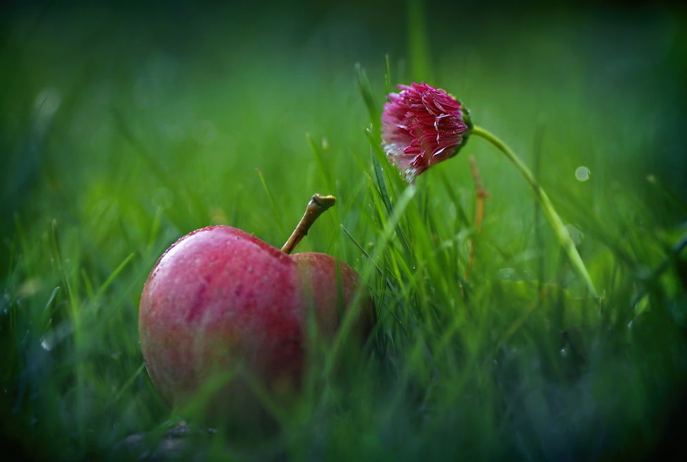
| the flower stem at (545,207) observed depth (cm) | 28 |
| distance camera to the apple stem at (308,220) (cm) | 27 |
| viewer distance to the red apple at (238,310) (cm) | 24 |
